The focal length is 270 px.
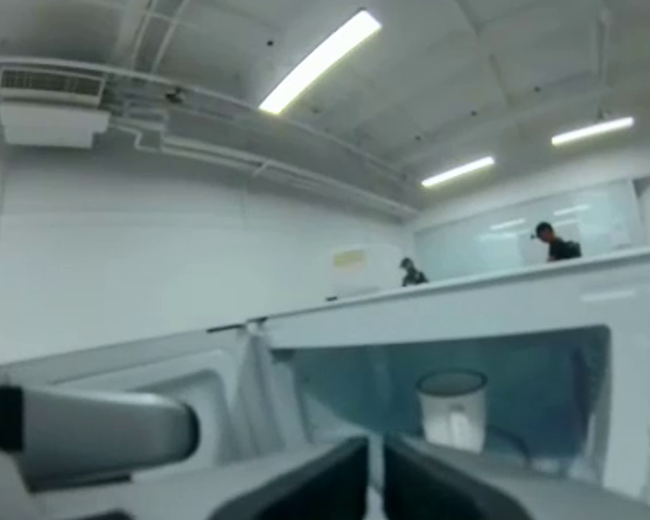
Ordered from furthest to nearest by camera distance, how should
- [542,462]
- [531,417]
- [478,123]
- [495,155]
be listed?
[495,155], [478,123], [531,417], [542,462]

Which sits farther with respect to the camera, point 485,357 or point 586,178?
point 586,178

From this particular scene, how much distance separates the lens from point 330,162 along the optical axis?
4394 millimetres

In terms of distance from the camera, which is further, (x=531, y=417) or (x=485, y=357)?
(x=485, y=357)

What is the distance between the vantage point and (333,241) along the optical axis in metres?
4.376

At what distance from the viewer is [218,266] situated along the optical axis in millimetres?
3114

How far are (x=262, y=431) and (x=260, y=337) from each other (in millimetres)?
97

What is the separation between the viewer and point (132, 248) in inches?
101.97

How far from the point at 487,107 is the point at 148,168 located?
15.664 feet

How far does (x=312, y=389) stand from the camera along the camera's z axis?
1.023 ft

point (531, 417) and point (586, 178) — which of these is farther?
point (586, 178)

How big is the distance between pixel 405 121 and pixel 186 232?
359.8 centimetres

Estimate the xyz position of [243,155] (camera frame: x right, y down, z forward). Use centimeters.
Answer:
(-96.9, -122.9, 314.1)

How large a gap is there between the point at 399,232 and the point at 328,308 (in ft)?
18.765

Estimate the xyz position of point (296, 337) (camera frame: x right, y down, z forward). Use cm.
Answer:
(-2.6, 6.8, 23.2)

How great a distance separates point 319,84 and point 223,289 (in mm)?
2807

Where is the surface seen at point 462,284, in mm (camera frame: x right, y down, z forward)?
(76, 12, 137)

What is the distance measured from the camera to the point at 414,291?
15.7 cm

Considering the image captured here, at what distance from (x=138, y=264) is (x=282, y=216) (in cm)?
197.2

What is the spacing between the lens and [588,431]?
0.125 m

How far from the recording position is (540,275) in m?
0.109

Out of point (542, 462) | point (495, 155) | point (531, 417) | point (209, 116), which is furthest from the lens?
point (495, 155)

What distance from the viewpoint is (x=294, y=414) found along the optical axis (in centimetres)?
26.6
